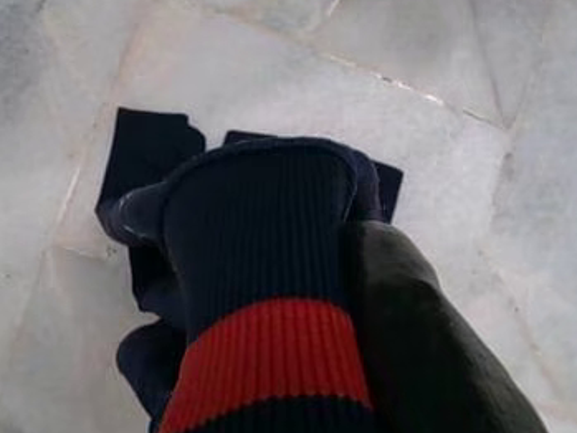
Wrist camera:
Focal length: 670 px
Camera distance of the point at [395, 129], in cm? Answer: Close to 65.3 centimeters.
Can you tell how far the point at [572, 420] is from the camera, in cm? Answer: Close to 66.4 centimeters.
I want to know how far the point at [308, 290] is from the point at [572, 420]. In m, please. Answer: I'd say 0.684 meters.
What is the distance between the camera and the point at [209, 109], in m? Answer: 0.635 meters or so.
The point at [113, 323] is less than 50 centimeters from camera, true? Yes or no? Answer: no
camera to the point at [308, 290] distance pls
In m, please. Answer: The point at [308, 290] sits about 0.068 meters away.
